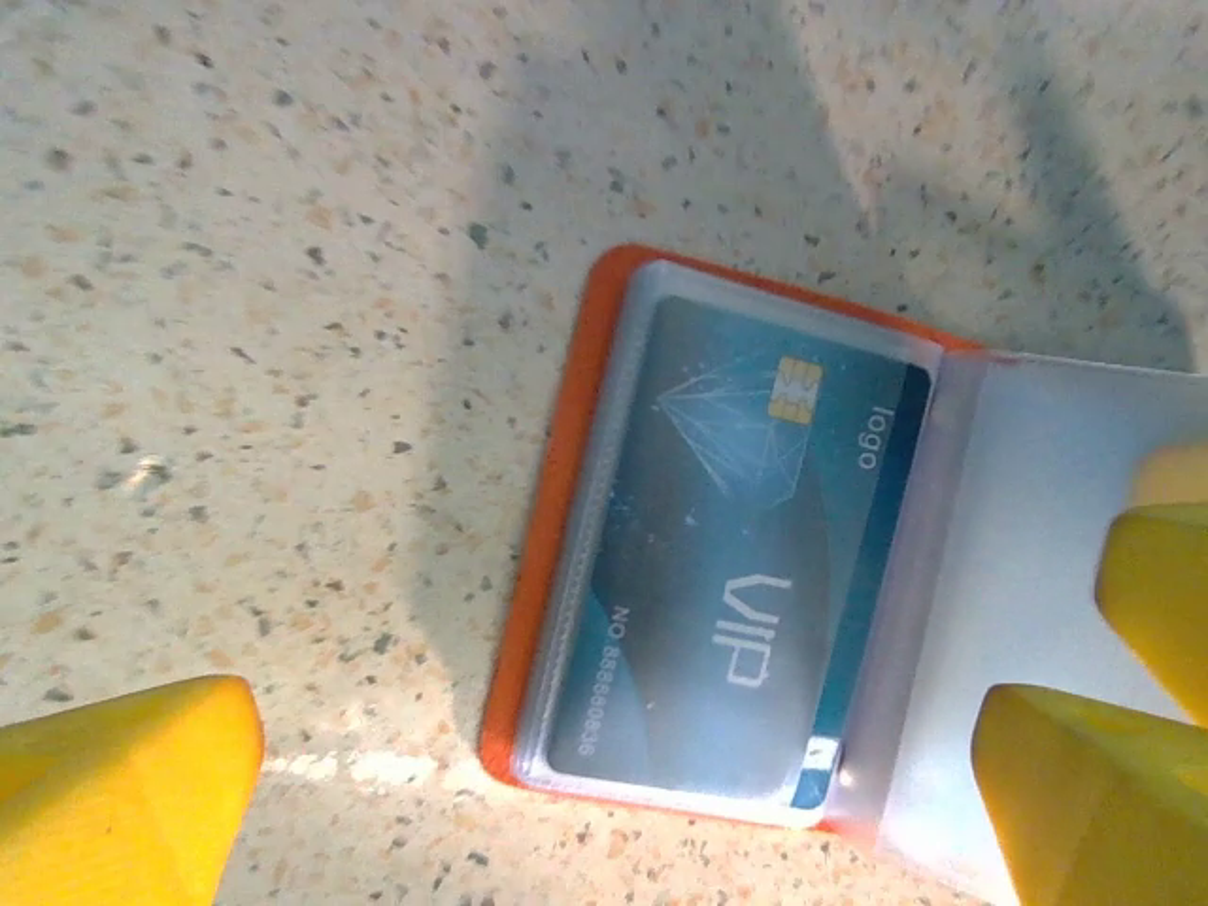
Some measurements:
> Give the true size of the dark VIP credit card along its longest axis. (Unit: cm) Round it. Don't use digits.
Eight centimetres.
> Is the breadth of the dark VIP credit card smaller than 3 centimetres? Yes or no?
No.
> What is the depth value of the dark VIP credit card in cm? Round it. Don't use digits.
Thirteen centimetres.
